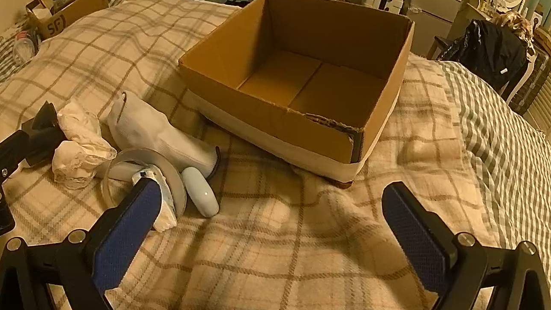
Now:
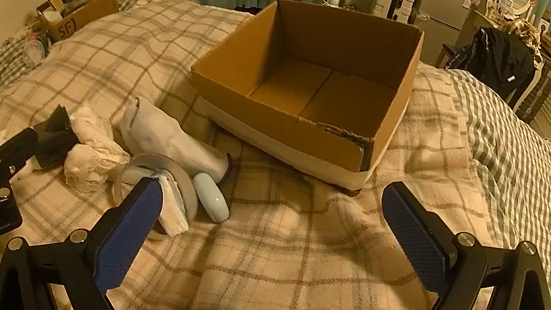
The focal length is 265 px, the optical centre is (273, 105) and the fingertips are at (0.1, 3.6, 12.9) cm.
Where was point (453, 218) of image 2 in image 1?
[448, 211]
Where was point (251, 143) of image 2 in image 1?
[239, 136]
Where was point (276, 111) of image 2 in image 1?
[263, 102]
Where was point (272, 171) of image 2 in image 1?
[262, 164]
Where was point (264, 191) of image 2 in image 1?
[253, 185]
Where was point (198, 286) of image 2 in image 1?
[188, 282]
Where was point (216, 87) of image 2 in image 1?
[204, 79]
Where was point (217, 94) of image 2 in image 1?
[205, 86]
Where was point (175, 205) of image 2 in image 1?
[163, 201]
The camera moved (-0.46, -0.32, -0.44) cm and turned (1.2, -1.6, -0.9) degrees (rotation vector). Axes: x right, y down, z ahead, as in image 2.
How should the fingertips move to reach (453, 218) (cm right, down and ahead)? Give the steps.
Match in image 1: (448, 211)
Lens distortion: too large to triangulate
Depth by eye ≈ 19.6 cm
Right of the camera ≈ 17.6 cm
Down from the camera ≈ 11.1 cm
Offset = (right, down, depth) - fingertips = (17.6, 11.1, 19.6) - (0.1, 3.6, 12.9) = (17.5, 7.5, 6.7) cm
Would the fingertips close on that exact spot? no
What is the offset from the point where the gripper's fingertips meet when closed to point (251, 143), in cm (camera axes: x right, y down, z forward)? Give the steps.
Match in image 1: (239, 136)
Lens distortion: small
With the camera's turn undone = (239, 136) rotated by (-1.2, 1.6, 0.9) degrees = (246, 141)
Disparity in x = 246 - 251 = -5 px, too small to triangulate
Depth by eye ≈ 31.4 cm
Right of the camera = (x - centre x) · depth / focal length = (251 - 273) · 31.4 / 265 = -2.6 cm
Down from the camera = (y - centre y) · depth / focal length = (143 - 105) · 31.4 / 265 = 4.5 cm
Offset = (right, down, depth) - fingertips = (-2.6, 4.5, 31.4) - (0.1, 3.6, 12.9) = (-2.7, 0.9, 18.5) cm
Would the fingertips close on that exact spot? no
